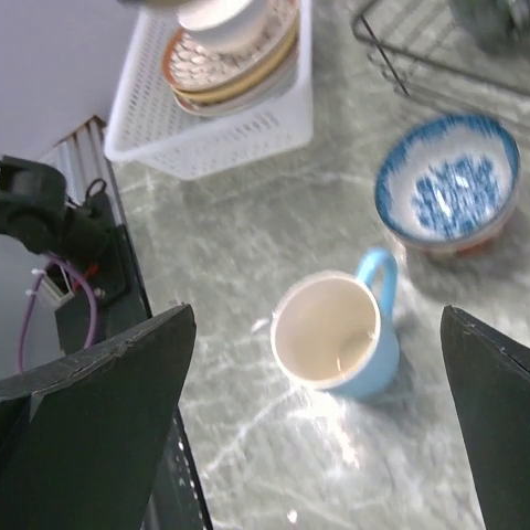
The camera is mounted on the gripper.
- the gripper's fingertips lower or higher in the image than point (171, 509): higher
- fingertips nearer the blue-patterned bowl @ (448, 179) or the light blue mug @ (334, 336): the light blue mug
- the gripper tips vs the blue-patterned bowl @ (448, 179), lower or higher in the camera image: lower
